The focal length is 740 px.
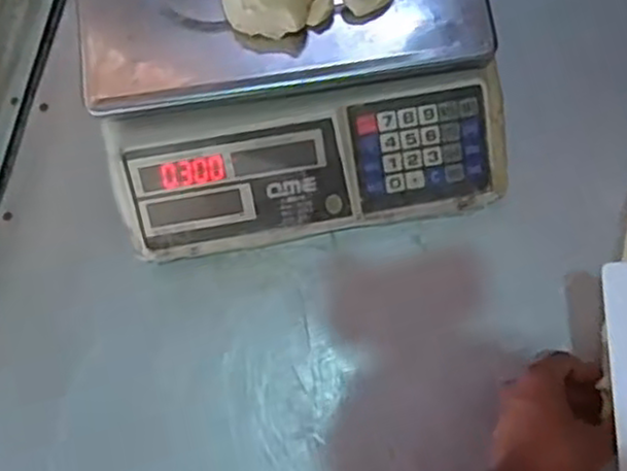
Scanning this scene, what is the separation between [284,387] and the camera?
24.41 inches

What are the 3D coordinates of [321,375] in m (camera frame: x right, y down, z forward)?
(0.007, 0.113, 0.623)

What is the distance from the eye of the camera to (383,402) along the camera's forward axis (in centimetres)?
62.1

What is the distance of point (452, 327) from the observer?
2.047 ft

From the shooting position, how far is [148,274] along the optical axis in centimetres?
65.2

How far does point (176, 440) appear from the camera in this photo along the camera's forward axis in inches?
24.62

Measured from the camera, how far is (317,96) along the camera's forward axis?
22.57 inches

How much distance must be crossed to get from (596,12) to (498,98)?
6.78 inches

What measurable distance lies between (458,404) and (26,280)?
0.380 m

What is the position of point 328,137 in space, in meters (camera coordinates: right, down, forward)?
(0.012, -0.078, 0.582)

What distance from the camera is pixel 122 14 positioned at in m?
0.575

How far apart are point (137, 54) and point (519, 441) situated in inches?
15.68

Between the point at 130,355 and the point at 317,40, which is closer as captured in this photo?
the point at 317,40

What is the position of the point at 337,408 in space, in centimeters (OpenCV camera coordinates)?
(2.0, 13.8, 61.9)

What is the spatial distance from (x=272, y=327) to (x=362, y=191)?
136 mm

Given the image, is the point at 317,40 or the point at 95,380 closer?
the point at 317,40

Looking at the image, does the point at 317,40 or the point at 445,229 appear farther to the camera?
the point at 445,229

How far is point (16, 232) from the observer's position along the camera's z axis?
661 millimetres

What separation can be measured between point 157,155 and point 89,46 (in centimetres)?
9.9

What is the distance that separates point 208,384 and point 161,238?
127mm

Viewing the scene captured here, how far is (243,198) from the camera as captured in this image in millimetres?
600
